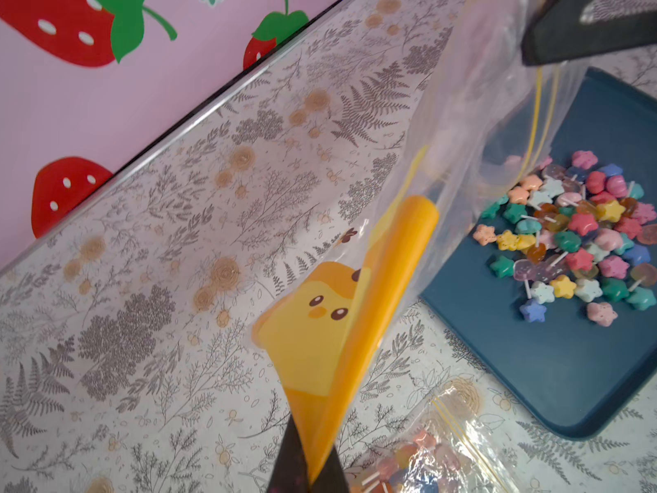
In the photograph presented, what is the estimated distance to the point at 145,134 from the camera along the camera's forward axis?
43.8 cm

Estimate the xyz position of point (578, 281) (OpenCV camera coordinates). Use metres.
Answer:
(0.265, 0.035, 0.312)

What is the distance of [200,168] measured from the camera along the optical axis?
0.421 m

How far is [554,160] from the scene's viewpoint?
0.364 meters

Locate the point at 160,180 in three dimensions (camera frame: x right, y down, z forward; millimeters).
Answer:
(-266, -97, 421)

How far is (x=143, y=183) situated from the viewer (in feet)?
1.383

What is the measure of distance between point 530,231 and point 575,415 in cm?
17.8

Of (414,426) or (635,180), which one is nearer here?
(414,426)

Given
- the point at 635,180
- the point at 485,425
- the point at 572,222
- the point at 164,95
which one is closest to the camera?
the point at 485,425

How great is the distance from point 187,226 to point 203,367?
18.5cm

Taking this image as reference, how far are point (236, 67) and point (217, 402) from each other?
0.495 m

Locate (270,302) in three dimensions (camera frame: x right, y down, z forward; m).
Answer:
(-0.075, 0.068, 0.347)

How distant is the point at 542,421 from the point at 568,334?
8.9cm

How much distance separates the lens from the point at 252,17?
0.451 m

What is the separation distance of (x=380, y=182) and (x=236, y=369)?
0.293m

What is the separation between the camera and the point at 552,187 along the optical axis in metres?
0.344

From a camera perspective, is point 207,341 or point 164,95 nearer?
point 207,341

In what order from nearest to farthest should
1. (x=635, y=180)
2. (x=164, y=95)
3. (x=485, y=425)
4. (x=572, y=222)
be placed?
(x=485, y=425) → (x=572, y=222) → (x=635, y=180) → (x=164, y=95)

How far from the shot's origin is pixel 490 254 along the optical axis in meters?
0.336

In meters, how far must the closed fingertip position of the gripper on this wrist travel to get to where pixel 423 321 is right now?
0.260

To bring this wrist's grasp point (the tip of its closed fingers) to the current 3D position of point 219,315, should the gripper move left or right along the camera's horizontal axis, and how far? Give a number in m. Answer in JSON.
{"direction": "left", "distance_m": 0.136}

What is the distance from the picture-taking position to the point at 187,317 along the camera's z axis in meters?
0.350

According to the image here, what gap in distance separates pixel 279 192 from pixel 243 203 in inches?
2.15

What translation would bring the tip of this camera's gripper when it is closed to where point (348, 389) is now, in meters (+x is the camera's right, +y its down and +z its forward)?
(0.012, -0.015, -0.015)

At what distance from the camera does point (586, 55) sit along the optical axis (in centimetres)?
9.2

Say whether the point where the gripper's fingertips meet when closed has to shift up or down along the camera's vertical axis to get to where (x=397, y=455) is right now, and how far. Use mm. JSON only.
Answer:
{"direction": "down", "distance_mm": 151}

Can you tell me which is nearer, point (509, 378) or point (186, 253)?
point (509, 378)
